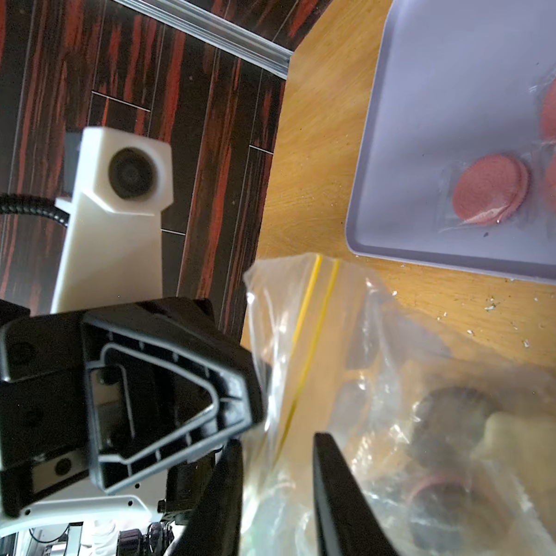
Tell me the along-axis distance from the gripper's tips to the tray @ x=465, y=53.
About 237 mm

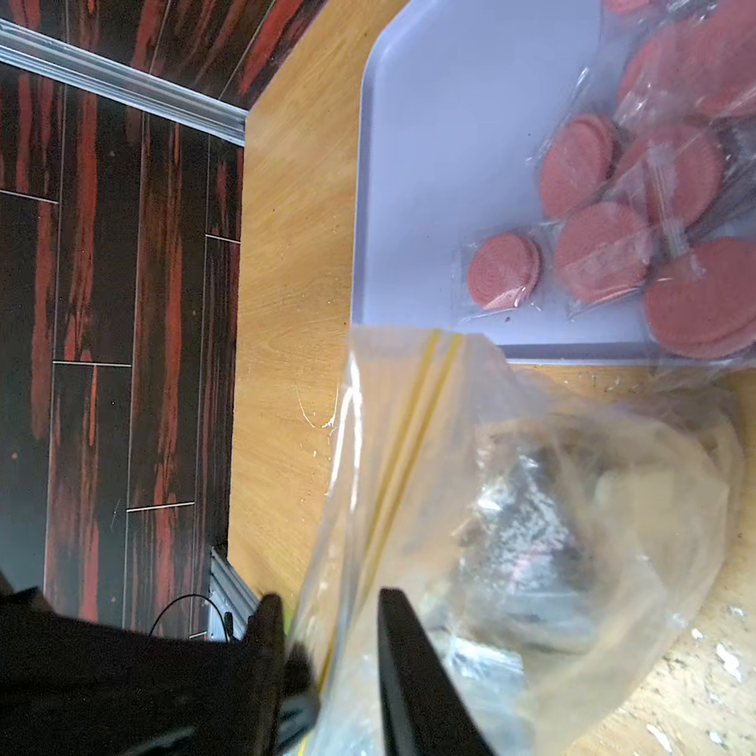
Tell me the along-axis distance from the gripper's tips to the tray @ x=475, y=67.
About 289 mm

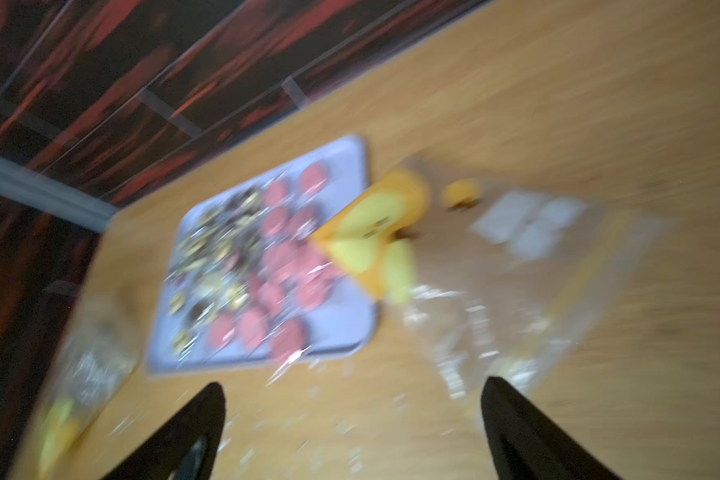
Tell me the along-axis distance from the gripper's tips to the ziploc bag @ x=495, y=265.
About 99 mm

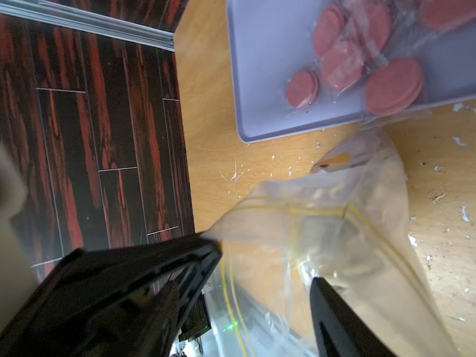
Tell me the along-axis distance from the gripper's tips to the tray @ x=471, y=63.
About 105 mm

